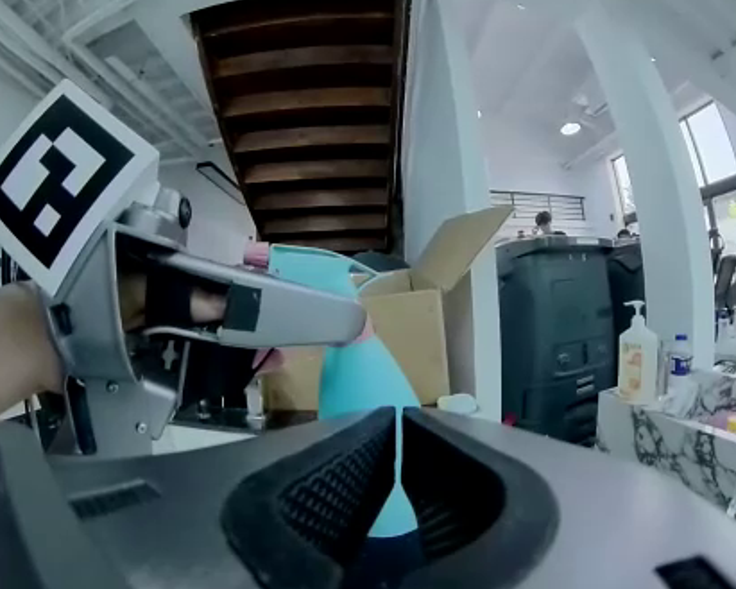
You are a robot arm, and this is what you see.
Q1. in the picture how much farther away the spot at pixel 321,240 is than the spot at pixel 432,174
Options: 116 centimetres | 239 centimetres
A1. 116 centimetres

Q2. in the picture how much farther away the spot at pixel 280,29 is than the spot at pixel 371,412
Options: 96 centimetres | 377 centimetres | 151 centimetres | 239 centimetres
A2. 96 centimetres

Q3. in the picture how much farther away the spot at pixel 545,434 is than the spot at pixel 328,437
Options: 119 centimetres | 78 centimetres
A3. 78 centimetres

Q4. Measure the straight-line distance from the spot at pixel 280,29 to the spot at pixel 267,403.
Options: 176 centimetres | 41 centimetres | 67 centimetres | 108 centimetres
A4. 176 centimetres

